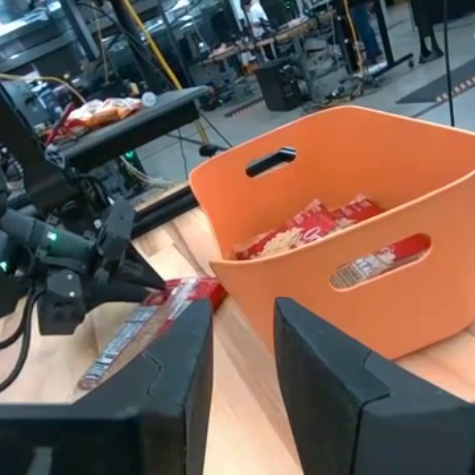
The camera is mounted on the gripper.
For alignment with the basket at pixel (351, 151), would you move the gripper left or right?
right
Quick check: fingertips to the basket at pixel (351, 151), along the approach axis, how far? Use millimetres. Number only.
326
